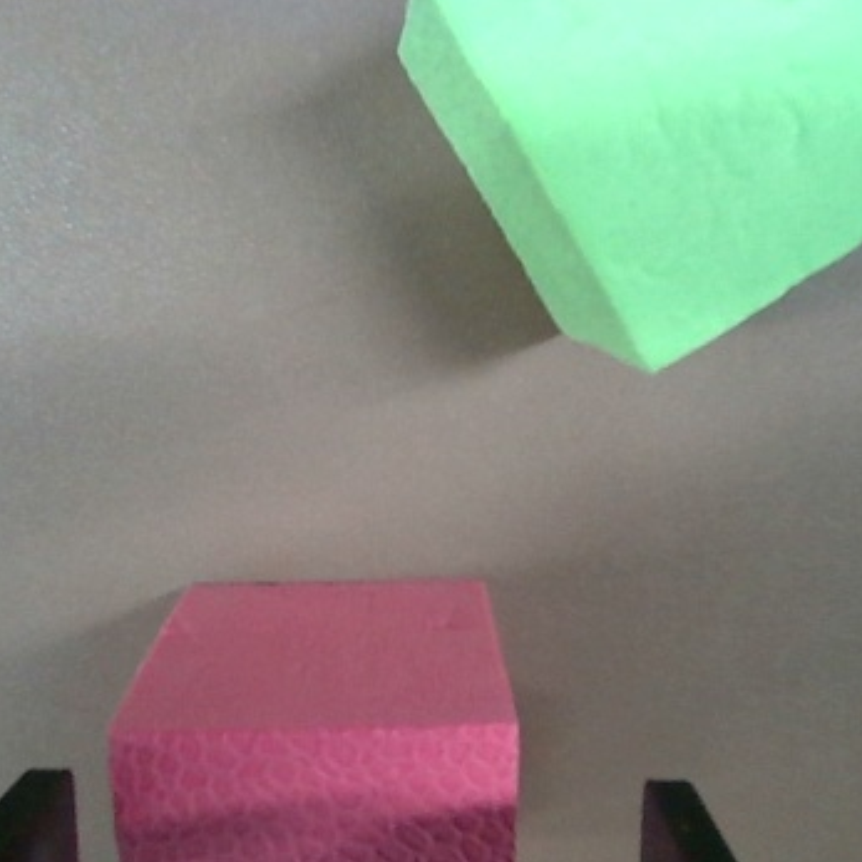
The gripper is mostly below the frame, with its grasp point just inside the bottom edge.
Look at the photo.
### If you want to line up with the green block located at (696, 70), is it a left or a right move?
Going by the photo, right.

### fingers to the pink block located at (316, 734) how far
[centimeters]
Something like 3.7 cm.

